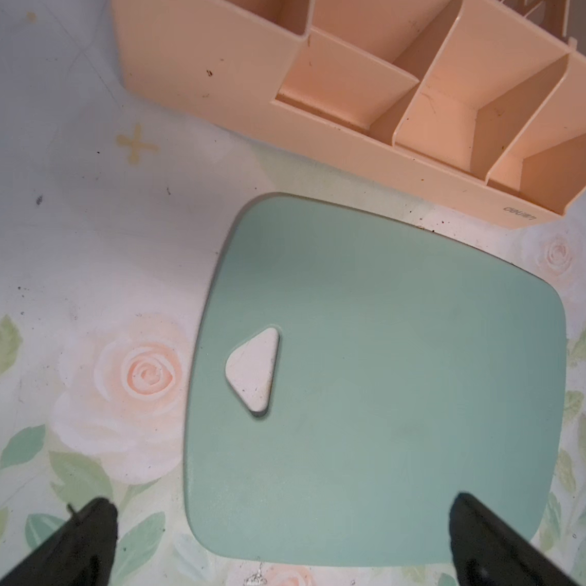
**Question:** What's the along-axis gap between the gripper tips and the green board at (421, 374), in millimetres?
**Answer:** 160 millimetres

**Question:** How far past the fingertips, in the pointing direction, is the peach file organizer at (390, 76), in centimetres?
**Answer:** 16.9 centimetres

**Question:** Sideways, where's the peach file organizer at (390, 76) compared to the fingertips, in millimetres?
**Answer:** right: 61 millimetres

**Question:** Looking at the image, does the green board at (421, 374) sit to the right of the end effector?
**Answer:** yes

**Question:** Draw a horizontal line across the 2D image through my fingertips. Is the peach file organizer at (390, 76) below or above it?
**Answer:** above

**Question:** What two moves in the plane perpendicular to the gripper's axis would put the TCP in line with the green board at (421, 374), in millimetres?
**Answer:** right: 110 millimetres and down: 96 millimetres

